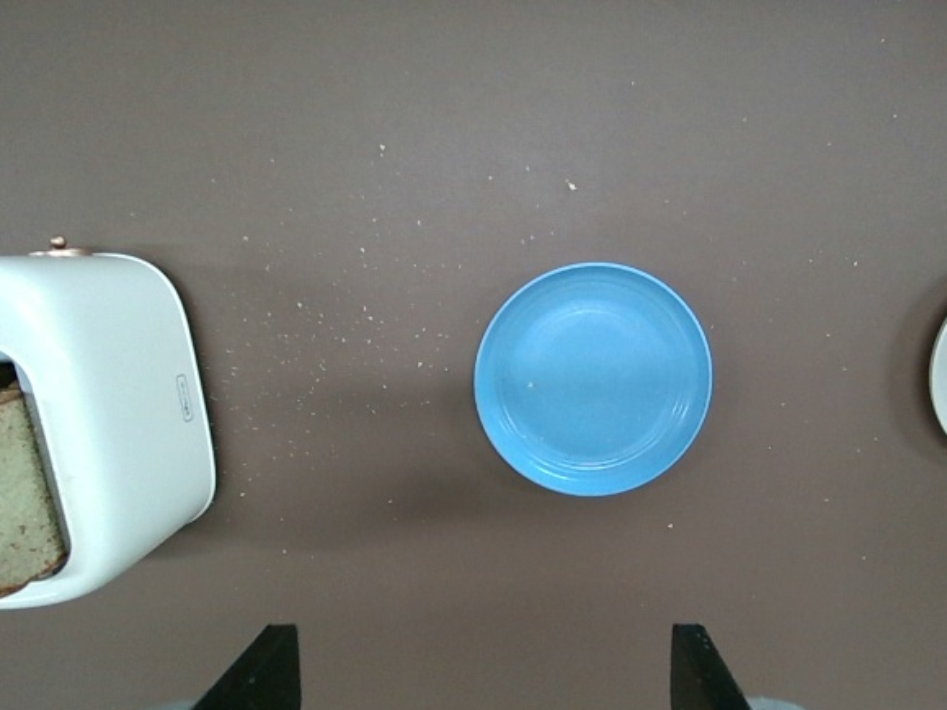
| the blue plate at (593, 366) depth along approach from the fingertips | 38.3 cm |
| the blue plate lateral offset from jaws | 6.5 cm right |
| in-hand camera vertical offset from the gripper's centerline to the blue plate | 5.6 cm up |
